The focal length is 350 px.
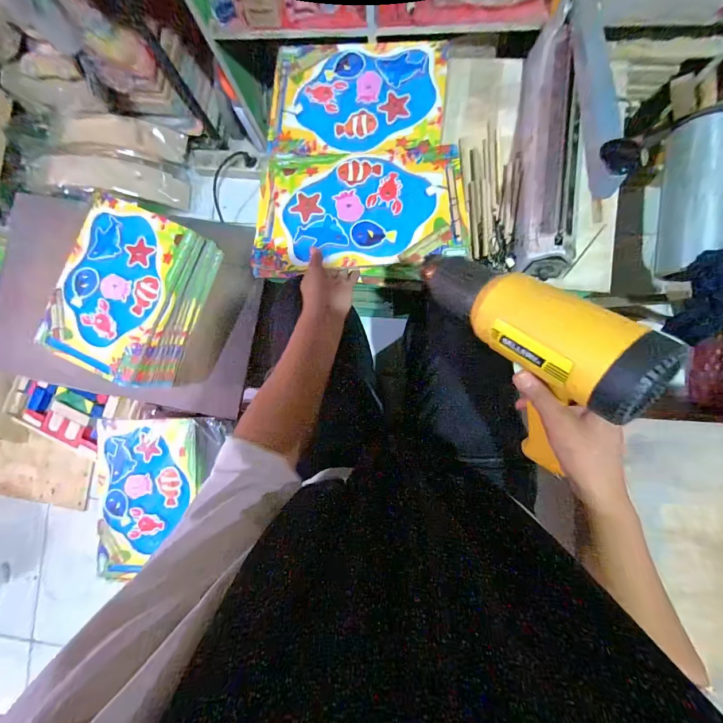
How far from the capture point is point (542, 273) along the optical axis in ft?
1.787

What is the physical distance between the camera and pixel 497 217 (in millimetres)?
583

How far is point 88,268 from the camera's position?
2.085 ft

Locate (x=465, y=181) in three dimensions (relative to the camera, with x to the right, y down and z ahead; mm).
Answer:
(180, -310, 595)

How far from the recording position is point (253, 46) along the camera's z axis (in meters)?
0.765

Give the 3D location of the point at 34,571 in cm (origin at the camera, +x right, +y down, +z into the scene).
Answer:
(-94.8, 60.8, 100.1)

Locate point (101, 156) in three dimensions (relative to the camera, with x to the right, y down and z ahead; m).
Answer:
(-0.644, -0.508, 0.854)

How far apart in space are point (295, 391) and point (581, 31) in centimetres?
61.6

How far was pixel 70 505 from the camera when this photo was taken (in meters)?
0.975

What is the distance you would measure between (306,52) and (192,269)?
1.468 feet

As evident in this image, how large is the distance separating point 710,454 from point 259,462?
641 millimetres

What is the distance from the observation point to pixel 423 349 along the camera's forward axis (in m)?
0.535

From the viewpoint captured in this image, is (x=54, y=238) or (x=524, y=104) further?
(x=54, y=238)

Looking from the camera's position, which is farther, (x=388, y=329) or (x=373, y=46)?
(x=388, y=329)

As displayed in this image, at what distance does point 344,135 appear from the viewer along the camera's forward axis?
1.997 feet

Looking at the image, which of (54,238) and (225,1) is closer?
(225,1)

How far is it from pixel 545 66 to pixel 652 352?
568 millimetres

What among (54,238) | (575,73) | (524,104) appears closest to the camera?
(575,73)

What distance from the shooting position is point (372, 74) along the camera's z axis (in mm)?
607

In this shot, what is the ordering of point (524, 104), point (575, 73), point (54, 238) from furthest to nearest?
point (54, 238)
point (524, 104)
point (575, 73)

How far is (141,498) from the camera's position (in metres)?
0.700

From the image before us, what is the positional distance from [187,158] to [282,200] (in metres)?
0.629

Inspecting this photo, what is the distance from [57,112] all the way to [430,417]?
1.166 m
